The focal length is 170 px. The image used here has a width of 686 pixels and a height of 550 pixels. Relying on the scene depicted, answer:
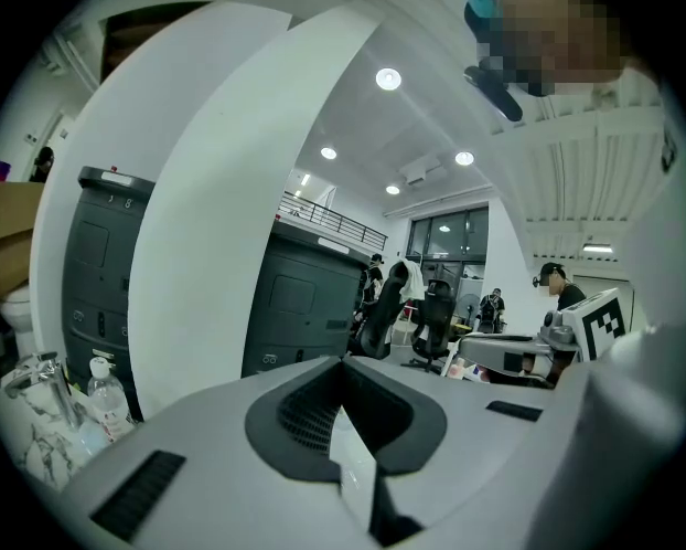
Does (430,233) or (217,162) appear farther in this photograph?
(430,233)

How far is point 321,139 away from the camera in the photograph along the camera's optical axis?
408.2 cm

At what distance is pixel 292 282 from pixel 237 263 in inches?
13.46

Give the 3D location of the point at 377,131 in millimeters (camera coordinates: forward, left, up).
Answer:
(3474, -895, 3724)

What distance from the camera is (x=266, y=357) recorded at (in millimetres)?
531

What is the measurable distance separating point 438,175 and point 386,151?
68.63 inches

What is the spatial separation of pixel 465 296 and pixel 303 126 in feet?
15.992

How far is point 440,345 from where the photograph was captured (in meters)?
1.466

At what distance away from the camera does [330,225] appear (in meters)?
6.175

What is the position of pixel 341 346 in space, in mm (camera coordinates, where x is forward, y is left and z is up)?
(728, 8, -328)

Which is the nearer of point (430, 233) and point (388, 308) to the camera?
point (388, 308)

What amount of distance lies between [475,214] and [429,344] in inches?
202.69

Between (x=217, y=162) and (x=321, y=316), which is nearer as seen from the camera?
(x=217, y=162)

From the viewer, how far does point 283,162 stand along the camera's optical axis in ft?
0.792

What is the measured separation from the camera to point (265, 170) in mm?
230

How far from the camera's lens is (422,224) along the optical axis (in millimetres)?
6130

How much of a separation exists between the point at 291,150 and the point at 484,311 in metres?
3.631

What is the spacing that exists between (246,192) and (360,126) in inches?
194.79

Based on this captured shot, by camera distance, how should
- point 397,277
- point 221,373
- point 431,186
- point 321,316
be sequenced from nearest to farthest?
point 221,373 → point 321,316 → point 397,277 → point 431,186

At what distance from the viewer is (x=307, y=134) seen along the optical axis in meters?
0.252

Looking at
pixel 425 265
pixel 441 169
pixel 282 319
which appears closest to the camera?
pixel 282 319

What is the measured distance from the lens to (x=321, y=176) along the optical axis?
18.438 ft

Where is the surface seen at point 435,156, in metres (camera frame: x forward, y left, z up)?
(3.645, -2.535, 3.282)
